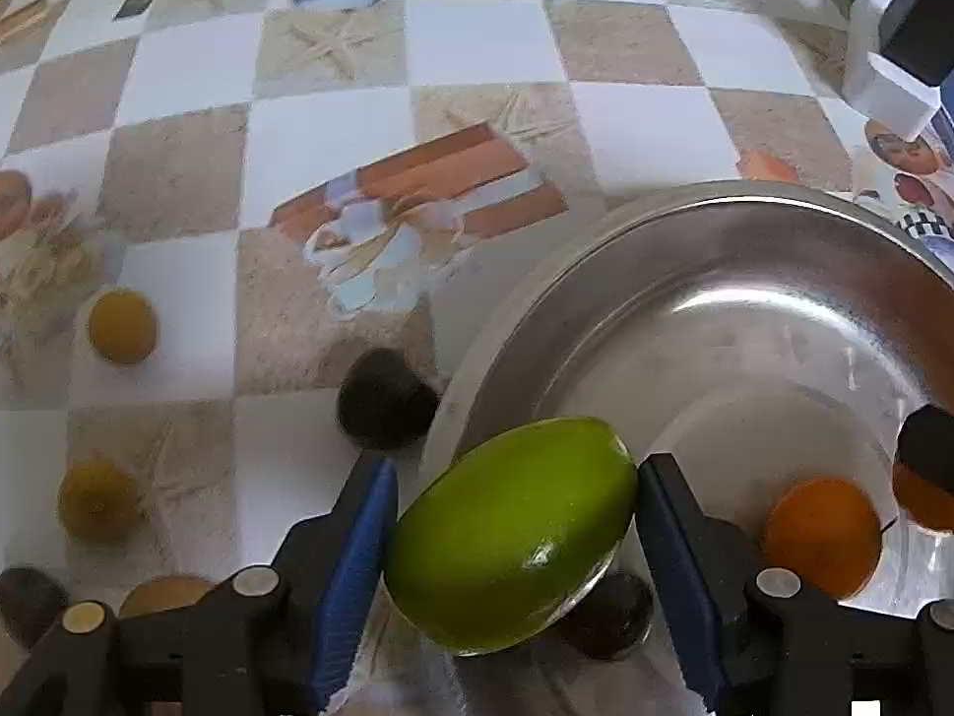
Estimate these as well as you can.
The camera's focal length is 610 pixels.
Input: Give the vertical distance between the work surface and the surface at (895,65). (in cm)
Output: approx. 2.8 centimeters
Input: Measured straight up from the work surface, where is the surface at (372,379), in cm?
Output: approx. 2.0 centimeters
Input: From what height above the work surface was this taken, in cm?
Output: approx. 18.0 centimeters
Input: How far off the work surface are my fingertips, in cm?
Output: approx. 4.8 centimeters
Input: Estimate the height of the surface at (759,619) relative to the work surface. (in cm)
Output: approx. 10.0 centimeters
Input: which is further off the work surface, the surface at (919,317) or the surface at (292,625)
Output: the surface at (292,625)
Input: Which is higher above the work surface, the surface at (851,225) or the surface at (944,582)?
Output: the surface at (851,225)
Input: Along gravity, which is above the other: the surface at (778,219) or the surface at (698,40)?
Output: the surface at (778,219)
